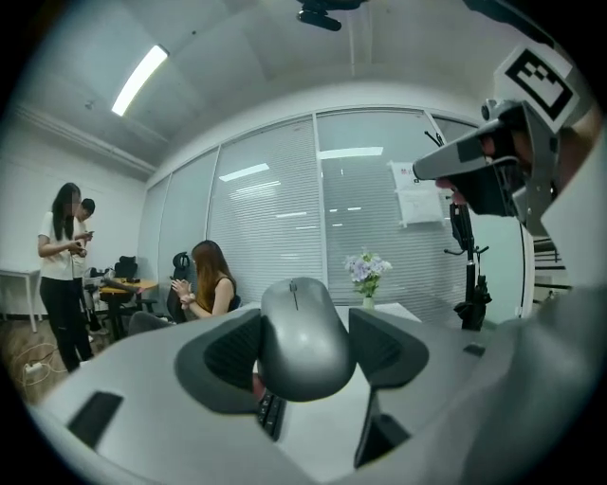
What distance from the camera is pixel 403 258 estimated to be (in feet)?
2.595

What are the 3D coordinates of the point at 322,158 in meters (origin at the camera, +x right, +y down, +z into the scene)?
(0.147, -0.622, 0.985)

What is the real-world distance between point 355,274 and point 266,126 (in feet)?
4.881

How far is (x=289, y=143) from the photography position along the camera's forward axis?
3.524ft

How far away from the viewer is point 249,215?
1079 mm

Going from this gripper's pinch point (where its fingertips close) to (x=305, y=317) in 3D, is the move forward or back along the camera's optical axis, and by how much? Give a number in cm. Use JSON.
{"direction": "back", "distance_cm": 2.3}

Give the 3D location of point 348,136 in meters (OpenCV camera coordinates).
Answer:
(0.356, -0.825, 0.955)

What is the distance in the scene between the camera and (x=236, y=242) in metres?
1.084

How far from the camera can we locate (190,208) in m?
1.291

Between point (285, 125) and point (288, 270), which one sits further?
point (285, 125)

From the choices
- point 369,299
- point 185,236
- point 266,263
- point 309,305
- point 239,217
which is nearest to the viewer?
point 309,305

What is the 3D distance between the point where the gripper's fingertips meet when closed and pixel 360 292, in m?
0.564

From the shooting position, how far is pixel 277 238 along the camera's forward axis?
100.1 cm

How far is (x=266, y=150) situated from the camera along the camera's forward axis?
1121 mm

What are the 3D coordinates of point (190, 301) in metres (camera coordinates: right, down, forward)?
(-0.738, 0.399, 0.744)

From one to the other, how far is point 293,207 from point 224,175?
829 millimetres

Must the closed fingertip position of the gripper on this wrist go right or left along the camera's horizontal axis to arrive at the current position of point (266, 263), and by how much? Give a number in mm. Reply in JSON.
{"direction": "left", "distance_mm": 278}

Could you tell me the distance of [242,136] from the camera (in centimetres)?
121.7

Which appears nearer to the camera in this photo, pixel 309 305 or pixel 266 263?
pixel 309 305

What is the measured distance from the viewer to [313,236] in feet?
3.084

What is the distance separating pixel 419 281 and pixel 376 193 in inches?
25.41

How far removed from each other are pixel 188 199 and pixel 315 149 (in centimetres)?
145.1

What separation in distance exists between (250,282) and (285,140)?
1.218 metres

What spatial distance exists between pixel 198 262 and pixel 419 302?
1467mm

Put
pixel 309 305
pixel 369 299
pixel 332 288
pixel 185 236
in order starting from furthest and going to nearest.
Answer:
pixel 185 236
pixel 332 288
pixel 369 299
pixel 309 305

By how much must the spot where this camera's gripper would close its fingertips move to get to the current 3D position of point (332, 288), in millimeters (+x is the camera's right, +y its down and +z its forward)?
(178, 254, 770)

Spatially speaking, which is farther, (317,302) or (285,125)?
(285,125)
